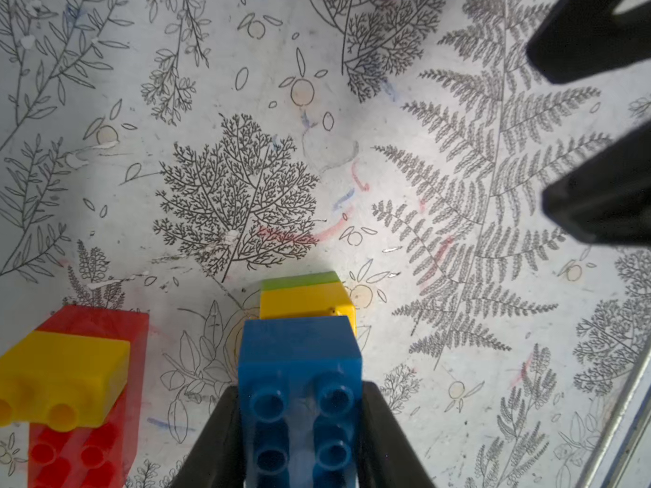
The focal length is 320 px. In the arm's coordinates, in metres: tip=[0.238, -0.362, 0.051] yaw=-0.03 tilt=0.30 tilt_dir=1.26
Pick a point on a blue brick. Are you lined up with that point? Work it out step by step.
Blue brick: at (298, 363)
Where the gripper would land: (297, 397)
Offset right in the image ≈ -0.001 m
Offset up in the image ≈ 0.020 m
Image right, in the arm's axes = (cos(yaw), sin(yaw)) = (cos(-0.03), sin(-0.03)) = (1.000, -0.030)
Image up, in the arm's axes = (-sin(yaw), cos(yaw)) = (0.030, 1.000)
Move = offset right * image right + offset up * image up = -0.001 * (1.000, -0.030) + 0.020 * (0.030, 1.000) = (0.000, 0.020) m
Goal = tip + move = (0.238, -0.362) + (0.000, 0.020) = (0.238, -0.342) m
Length of the move = sqrt(0.000^2 + 0.020^2) = 0.02000 m
Lined up (within 0.02 m)? 0.02000 >= 0.02, so no
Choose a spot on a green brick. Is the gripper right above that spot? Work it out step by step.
Green brick: at (324, 277)
Where the gripper would land: (297, 397)
Offset right in the image ≈ 0.015 m
Offset up in the image ≈ 0.021 m
Image right, in the arm's axes = (cos(yaw), sin(yaw)) = (cos(-0.03), sin(-0.03)) = (1.000, -0.030)
Image up, in the arm's axes = (-sin(yaw), cos(yaw)) = (0.030, 1.000)
Move = offset right * image right + offset up * image up = 0.015 * (1.000, -0.030) + 0.021 * (0.030, 1.000) = (0.016, 0.021) m
Goal = tip + move = (0.238, -0.362) + (0.016, 0.021) = (0.254, -0.341) m
Length of the move = sqrt(0.016^2 + 0.021^2) = 0.026 m
Lined up (within 0.02 m)? 0.026 >= 0.02, so no
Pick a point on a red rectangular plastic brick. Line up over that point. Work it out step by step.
Red rectangular plastic brick: at (81, 461)
Where the gripper would land: (297, 397)
Offset right in the image ≈ -0.075 m
Offset up in the image ≈ -0.033 m
Image right, in the arm's axes = (cos(yaw), sin(yaw)) = (cos(-0.03), sin(-0.03)) = (1.000, -0.030)
Image up, in the arm's axes = (-sin(yaw), cos(yaw)) = (0.030, 1.000)
Move = offset right * image right + offset up * image up = -0.075 * (1.000, -0.030) + (-0.033) * (0.030, 1.000) = (-0.076, -0.031) m
Goal = tip + move = (0.238, -0.362) + (-0.076, -0.031) = (0.162, -0.393) m
Length of the move = sqrt((-0.076)^2 + (-0.031)^2) = 0.082 m
Lined up before moving (within 0.02 m)? 0.082 >= 0.02, so no
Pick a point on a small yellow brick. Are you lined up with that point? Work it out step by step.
Small yellow brick: at (56, 381)
Where the gripper would land: (297, 397)
Offset right in the image ≈ -0.067 m
Offset up in the image ≈ 0.008 m
Image right, in the arm's axes = (cos(yaw), sin(yaw)) = (cos(-0.03), sin(-0.03)) = (1.000, -0.030)
Image up, in the arm's axes = (-sin(yaw), cos(yaw)) = (0.030, 1.000)
Move = offset right * image right + offset up * image up = -0.067 * (1.000, -0.030) + 0.008 * (0.030, 1.000) = (-0.067, 0.010) m
Goal = tip + move = (0.238, -0.362) + (-0.067, 0.010) = (0.171, -0.352) m
Length of the move = sqrt((-0.067)^2 + 0.010^2) = 0.068 m
Lined up (within 0.02 m)? 0.068 >= 0.02, so no
